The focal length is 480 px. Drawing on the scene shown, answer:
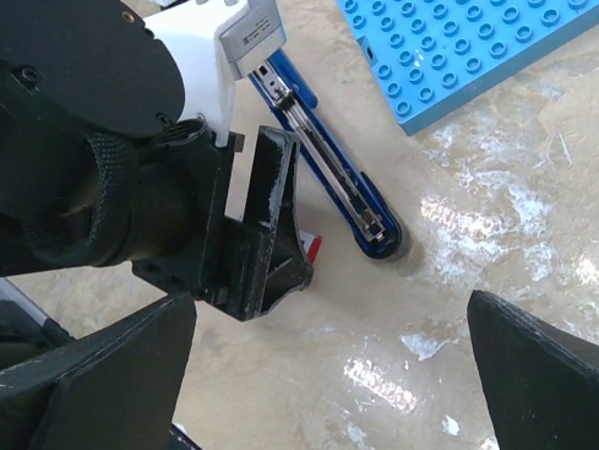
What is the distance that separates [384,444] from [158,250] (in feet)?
0.564

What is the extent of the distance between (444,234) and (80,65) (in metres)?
0.219

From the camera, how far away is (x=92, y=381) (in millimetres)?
90

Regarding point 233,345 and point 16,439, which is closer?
point 16,439

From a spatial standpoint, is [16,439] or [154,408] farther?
[154,408]

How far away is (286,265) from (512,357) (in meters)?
0.192

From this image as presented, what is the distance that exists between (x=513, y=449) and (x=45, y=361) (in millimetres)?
103

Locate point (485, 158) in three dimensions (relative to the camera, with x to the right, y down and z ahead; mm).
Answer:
(113, -40, 288)

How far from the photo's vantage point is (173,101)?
15.6 centimetres

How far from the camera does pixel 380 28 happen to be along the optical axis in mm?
328

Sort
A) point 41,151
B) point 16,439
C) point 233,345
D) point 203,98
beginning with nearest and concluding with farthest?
1. point 16,439
2. point 41,151
3. point 203,98
4. point 233,345

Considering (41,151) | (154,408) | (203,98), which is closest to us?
(154,408)

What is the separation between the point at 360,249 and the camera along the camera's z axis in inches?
12.48

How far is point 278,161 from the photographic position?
9.40 inches

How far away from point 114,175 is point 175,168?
2.96 inches

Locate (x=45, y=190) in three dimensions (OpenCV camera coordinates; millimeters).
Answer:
(-78, -10, 154)

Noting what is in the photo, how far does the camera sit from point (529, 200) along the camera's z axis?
0.881 ft

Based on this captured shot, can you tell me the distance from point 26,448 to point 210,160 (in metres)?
0.171

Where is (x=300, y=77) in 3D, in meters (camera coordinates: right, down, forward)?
(0.001, -0.111, 0.368)

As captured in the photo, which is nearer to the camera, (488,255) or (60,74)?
(60,74)

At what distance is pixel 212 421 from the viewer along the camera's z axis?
34.5 cm

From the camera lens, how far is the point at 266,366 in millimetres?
332

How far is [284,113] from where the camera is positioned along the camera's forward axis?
1.140 feet
